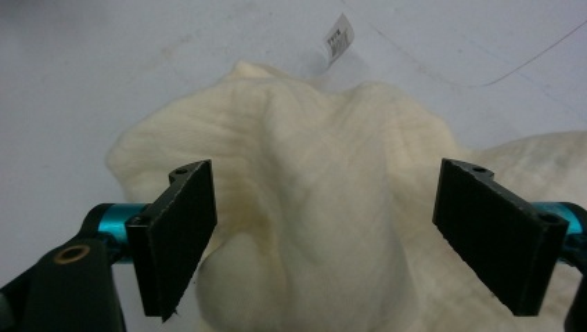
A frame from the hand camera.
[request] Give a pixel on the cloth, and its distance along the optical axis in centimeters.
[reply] (326, 208), 8.2 cm
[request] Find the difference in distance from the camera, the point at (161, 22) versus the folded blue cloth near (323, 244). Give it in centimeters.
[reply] can't see any folded blue cloth
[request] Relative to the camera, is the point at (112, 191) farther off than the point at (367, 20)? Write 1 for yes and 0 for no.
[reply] 0
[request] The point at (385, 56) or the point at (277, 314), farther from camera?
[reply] the point at (385, 56)
